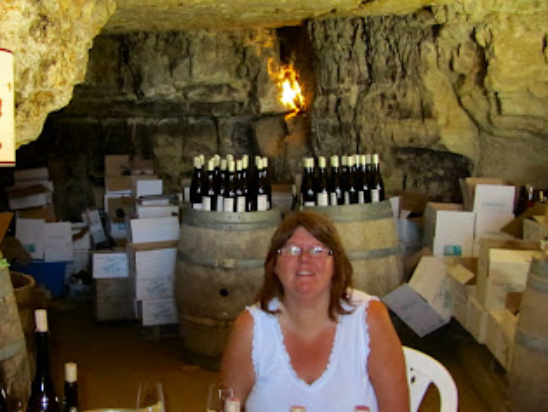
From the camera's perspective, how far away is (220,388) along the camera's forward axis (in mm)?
2061

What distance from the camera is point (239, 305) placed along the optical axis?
4.44 meters

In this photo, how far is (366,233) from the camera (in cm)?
456

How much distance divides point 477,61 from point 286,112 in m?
2.13

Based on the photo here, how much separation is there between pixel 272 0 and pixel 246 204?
1.34m

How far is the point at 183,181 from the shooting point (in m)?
7.19

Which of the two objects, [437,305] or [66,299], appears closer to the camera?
[437,305]

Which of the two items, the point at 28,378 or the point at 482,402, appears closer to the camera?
the point at 28,378

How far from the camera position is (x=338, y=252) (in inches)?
87.4

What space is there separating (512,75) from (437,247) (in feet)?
3.97

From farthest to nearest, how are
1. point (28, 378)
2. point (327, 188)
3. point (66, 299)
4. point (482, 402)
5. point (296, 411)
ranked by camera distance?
point (66, 299)
point (327, 188)
point (482, 402)
point (28, 378)
point (296, 411)

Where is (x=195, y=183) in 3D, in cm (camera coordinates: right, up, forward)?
(-54, 15, 497)

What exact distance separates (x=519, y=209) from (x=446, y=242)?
705mm

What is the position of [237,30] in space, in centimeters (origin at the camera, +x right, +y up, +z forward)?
(-33, 152, 630)

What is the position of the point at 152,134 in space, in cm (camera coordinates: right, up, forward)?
(-127, 74, 746)

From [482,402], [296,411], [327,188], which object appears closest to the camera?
[296,411]

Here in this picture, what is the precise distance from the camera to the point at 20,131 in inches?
150

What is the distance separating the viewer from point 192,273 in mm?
4503

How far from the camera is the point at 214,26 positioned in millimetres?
5399

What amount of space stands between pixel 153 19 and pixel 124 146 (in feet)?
9.72

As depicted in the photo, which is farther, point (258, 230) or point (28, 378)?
point (258, 230)

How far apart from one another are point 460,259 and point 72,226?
3.58 meters

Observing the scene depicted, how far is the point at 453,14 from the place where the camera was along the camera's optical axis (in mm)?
4845
